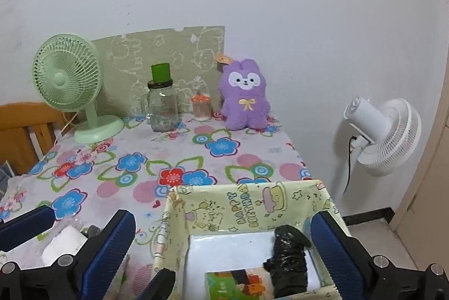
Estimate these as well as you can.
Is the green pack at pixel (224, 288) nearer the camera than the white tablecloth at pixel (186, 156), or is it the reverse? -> the green pack
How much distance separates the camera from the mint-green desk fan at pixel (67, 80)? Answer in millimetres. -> roughly 447 millimetres
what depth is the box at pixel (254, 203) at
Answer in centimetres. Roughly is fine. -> roughly 28 centimetres
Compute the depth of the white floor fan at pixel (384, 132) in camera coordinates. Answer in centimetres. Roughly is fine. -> roughly 60 centimetres
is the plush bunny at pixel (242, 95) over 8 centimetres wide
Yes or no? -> yes
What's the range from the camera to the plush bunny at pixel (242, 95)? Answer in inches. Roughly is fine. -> roughly 24 inches
